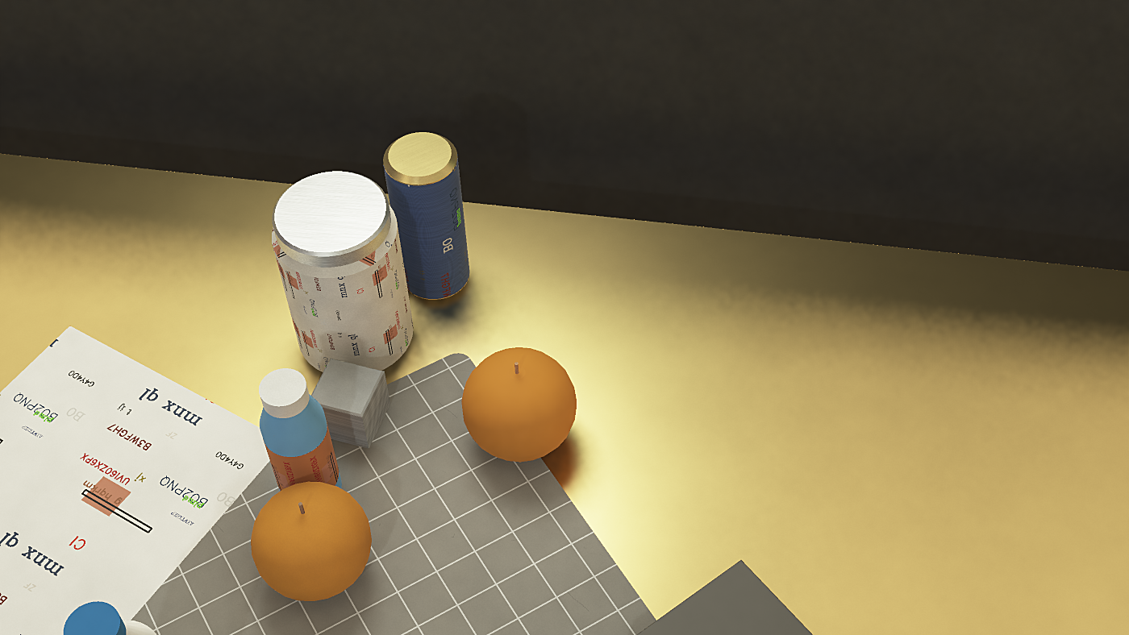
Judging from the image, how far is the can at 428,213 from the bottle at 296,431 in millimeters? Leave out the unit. 198
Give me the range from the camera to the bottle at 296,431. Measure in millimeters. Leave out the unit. 915
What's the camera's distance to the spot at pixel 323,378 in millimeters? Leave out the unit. 1005
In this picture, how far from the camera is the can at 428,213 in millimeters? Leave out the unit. 1024
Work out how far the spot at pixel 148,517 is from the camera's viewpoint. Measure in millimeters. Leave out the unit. 983
